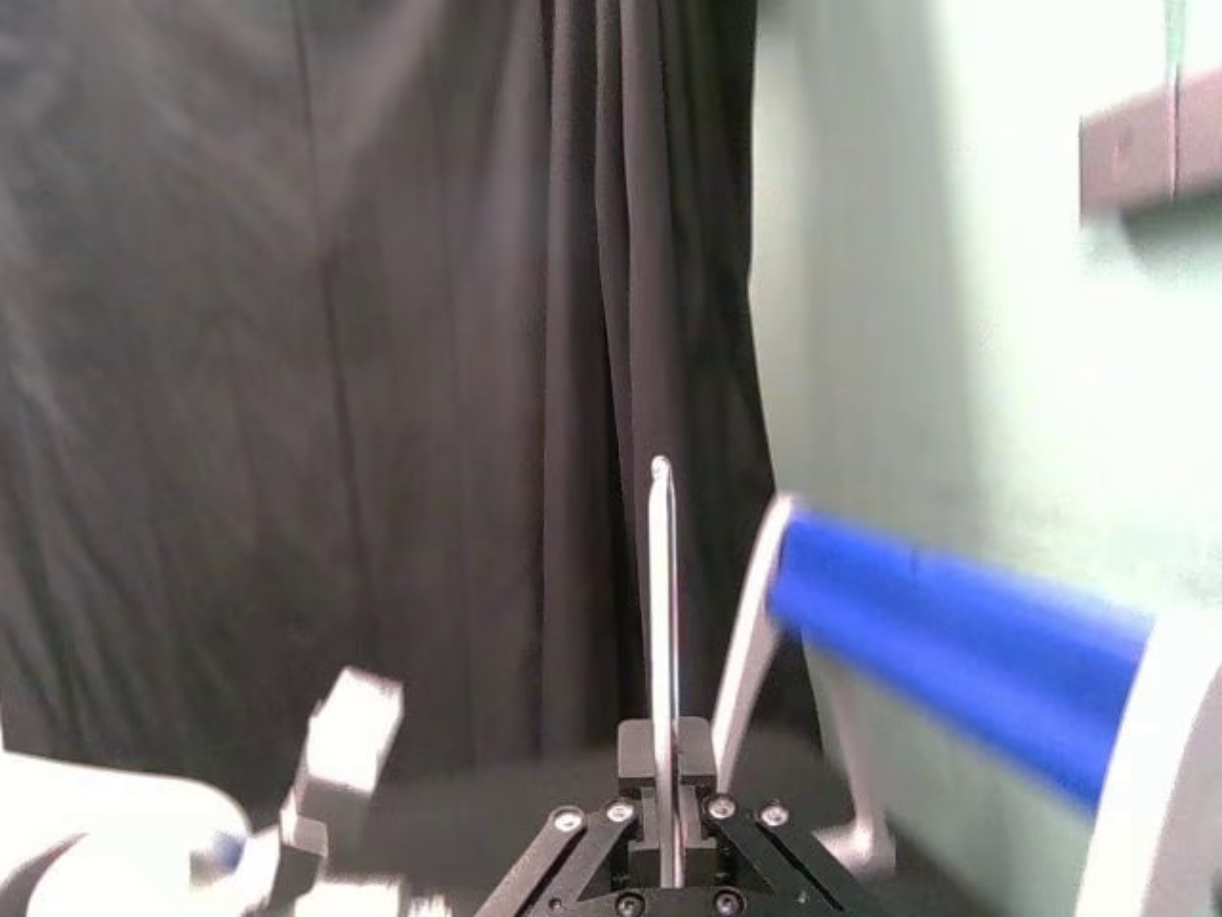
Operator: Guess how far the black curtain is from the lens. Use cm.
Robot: 119.2
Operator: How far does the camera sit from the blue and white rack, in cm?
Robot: 26.1
